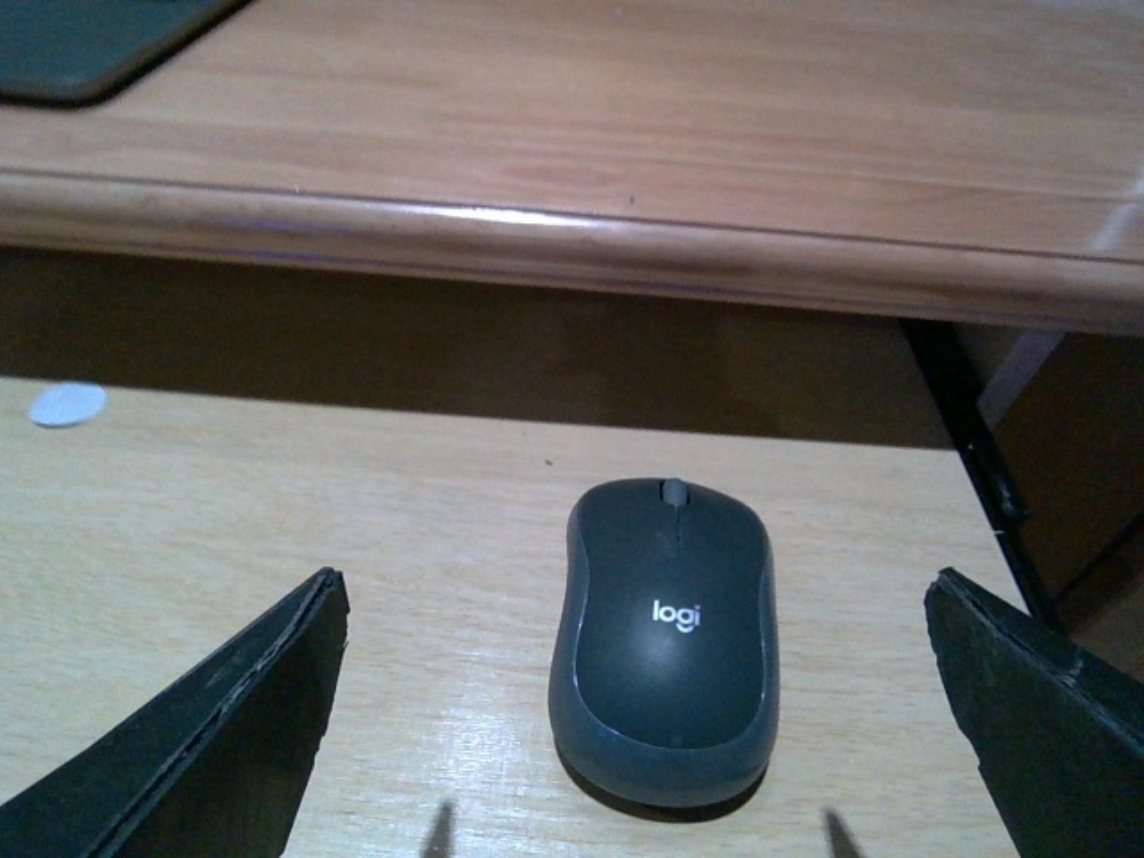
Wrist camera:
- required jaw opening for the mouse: 2.1 inches.
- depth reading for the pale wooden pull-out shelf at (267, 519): 8.9 inches.
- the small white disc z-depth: 9.8 inches.
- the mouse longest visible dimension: 3.5 inches.
